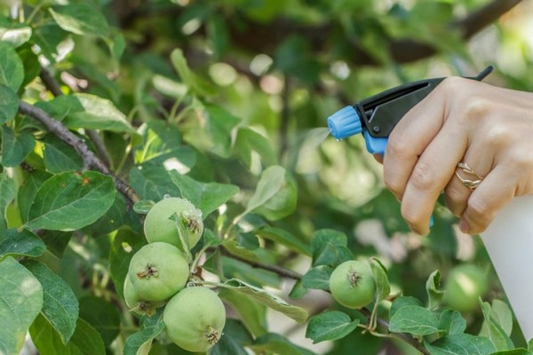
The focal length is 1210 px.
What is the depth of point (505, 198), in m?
0.744
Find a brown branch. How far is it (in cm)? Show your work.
Position in the image: (76, 146)
Edges: (20, 100), (138, 199)
Apparent size = sqrt((138 - 20)**2 + (199 - 100)**2) = 154 px
Real size ~ 9.8 cm
Distance from the camera = focal length * real size / apparent size = 1210 * 9.8 / 154 = 77.0 cm
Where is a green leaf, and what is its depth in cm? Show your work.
Position in the image: (87, 113)
Edges: (38, 102), (134, 130)
Apparent size = sqrt((134 - 38)**2 + (130 - 102)**2) = 100 px
Real size ~ 6.6 cm
Distance from the camera = focal length * real size / apparent size = 1210 * 6.6 / 100 = 79.9 cm
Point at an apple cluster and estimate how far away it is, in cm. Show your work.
Position in the image: (173, 277)
Edges: (157, 202), (193, 351)
Apparent size = sqrt((193 - 157)**2 + (351 - 202)**2) = 153 px
Real size ~ 8.3 cm
Distance from the camera = focal length * real size / apparent size = 1210 * 8.3 / 153 = 65.6 cm
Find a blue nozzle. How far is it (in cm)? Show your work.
Position in the image: (345, 122)
Edges: (330, 130), (358, 116)
Apparent size = sqrt((358 - 330)**2 + (130 - 116)**2) = 31 px
Real size ~ 1.9 cm
Distance from the camera = focal length * real size / apparent size = 1210 * 1.9 / 31 = 74.2 cm
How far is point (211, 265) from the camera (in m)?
0.746
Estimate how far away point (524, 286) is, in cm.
76.5
